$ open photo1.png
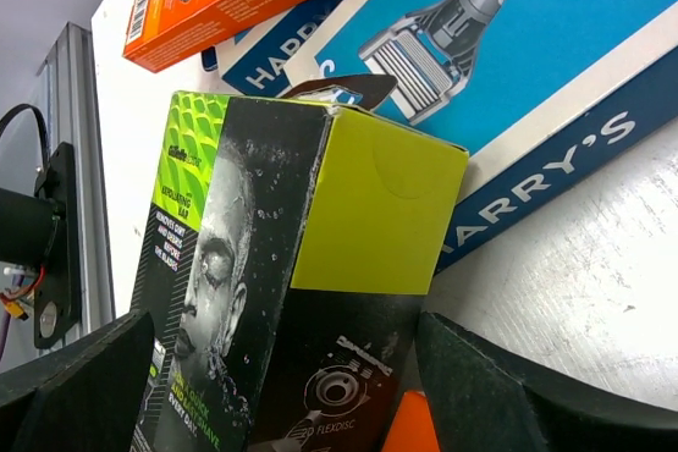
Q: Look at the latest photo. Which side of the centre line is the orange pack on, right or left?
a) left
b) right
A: a
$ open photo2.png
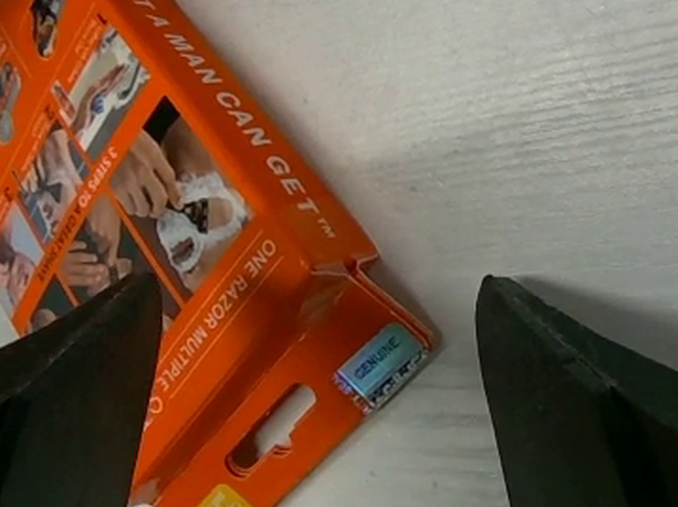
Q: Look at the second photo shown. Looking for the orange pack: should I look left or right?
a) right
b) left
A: b
